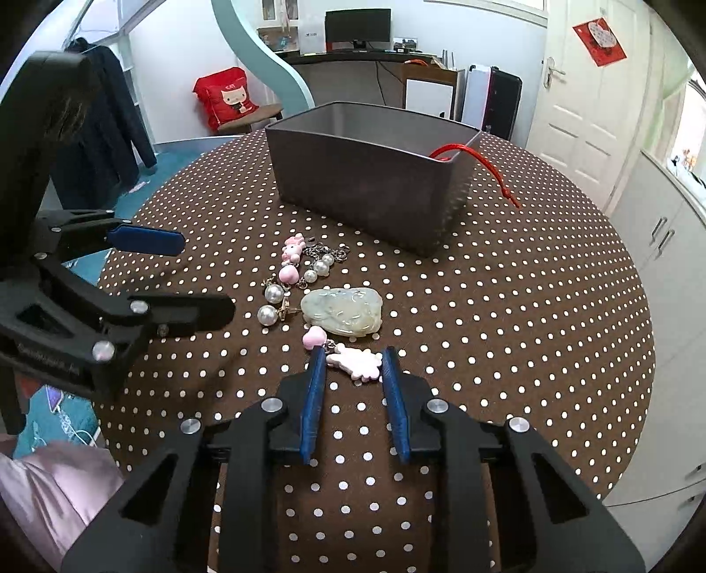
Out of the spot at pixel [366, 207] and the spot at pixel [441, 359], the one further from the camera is the spot at pixel [366, 207].
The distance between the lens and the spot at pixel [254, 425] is 0.066 m.
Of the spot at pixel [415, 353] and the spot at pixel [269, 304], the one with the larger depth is the spot at pixel [269, 304].
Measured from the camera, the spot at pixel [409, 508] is 0.086 m away.
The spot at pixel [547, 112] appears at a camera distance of 1.228 m.
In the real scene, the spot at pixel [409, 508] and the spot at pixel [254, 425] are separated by 0.078 m, point to point.
